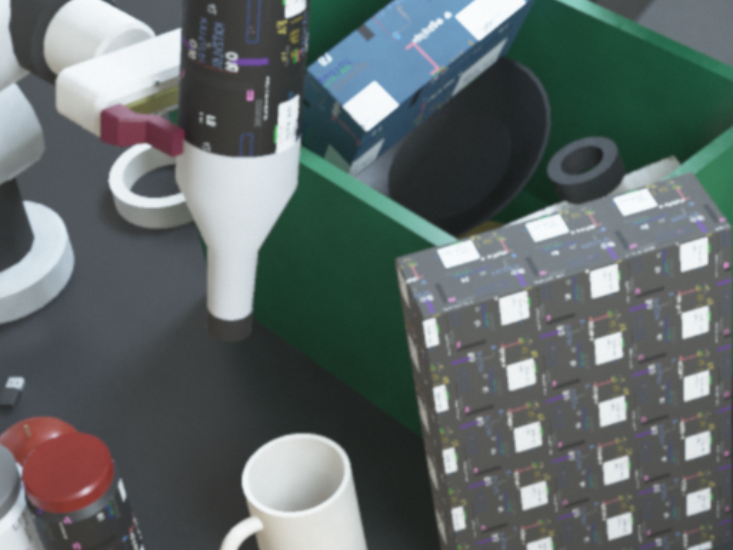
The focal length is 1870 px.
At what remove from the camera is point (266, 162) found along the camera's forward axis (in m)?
1.12

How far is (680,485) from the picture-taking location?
1.23 m

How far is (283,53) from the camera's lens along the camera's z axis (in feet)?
3.57

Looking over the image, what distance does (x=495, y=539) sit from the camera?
1213 millimetres

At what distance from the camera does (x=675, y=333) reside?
3.731 ft

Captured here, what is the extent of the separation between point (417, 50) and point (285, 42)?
0.830 ft

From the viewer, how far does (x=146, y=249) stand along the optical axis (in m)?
1.59

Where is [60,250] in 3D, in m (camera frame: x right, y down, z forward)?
(-0.255, -0.020, 1.550)

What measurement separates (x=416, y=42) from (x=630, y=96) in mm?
177

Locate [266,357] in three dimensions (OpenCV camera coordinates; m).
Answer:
(-0.079, 0.065, 1.472)

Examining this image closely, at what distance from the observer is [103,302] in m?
1.54

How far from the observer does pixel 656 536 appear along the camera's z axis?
49.53 inches

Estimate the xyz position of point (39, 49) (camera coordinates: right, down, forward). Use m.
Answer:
(-0.215, -0.148, 1.219)

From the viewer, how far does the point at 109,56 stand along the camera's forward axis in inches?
46.47
